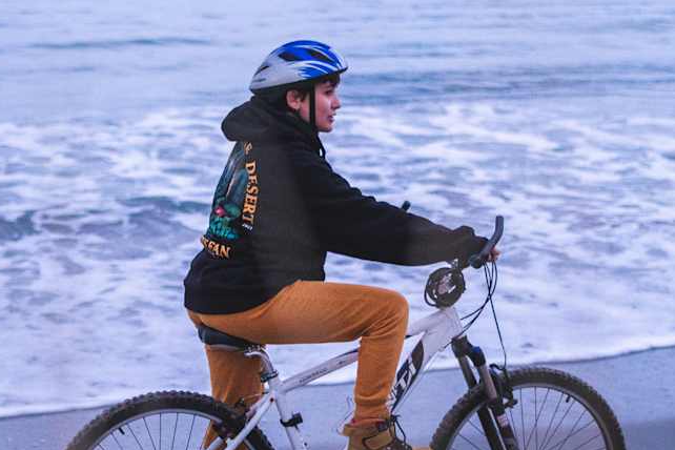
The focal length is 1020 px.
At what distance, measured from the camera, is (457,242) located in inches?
131

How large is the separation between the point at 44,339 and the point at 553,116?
12.9 meters

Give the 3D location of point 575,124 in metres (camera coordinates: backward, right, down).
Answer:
(-17.18, 3.99, -1.68)

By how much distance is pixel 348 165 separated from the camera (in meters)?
14.0

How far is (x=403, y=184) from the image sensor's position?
1255cm

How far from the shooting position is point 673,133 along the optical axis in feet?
53.9

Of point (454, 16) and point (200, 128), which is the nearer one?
point (200, 128)

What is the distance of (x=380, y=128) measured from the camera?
1701cm

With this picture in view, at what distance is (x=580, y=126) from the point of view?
667 inches

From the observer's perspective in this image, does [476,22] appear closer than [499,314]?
No

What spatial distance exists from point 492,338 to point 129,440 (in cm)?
287

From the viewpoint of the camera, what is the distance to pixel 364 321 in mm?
3324

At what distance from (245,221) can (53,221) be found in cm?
763

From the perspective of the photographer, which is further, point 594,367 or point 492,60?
point 492,60

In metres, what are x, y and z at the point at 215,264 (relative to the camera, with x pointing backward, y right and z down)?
(-3.35, -0.40, 0.13)

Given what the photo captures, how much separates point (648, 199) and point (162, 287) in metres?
5.77

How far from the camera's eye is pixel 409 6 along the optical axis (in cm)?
4651

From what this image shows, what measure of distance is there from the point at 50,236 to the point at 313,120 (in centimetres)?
703

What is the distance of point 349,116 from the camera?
18.6 meters

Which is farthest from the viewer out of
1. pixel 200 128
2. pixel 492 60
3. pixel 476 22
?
pixel 476 22

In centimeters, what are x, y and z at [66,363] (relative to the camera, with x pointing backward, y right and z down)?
(-639, -170, 87)

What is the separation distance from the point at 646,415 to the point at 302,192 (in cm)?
298

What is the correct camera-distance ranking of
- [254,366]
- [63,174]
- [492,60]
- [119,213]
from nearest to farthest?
[254,366], [119,213], [63,174], [492,60]
